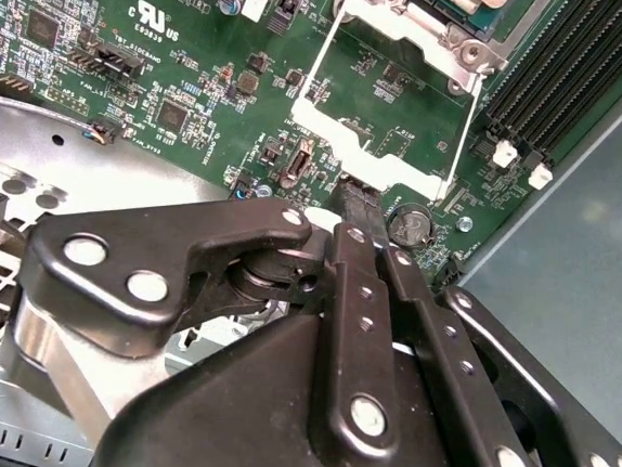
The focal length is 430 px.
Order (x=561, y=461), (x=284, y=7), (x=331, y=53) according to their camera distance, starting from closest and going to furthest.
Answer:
(x=561, y=461) < (x=284, y=7) < (x=331, y=53)

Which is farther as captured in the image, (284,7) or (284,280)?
(284,7)

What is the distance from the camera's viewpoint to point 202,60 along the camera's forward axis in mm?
178

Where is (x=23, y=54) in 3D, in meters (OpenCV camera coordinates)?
(-0.120, -0.075, 0.180)

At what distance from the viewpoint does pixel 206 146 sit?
19.9 centimetres

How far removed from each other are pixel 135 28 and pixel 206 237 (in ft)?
0.42

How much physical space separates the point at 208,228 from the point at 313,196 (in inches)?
4.72

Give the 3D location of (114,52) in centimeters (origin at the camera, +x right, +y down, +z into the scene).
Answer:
(-7.7, -7.1, 17.0)

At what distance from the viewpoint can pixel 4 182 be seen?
0.737 feet

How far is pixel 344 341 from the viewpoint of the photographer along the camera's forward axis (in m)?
0.08

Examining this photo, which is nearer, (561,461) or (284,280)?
(561,461)

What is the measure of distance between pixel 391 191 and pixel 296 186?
0.151ft

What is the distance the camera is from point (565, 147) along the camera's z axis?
0.19m

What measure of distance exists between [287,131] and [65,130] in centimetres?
11.2

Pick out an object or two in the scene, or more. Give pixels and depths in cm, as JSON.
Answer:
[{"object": "cpu cover", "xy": [348, 142], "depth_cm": 14.2}]

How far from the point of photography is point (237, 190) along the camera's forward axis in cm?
20.1

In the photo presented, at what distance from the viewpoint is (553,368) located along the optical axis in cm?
15.4

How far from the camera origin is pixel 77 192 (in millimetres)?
230
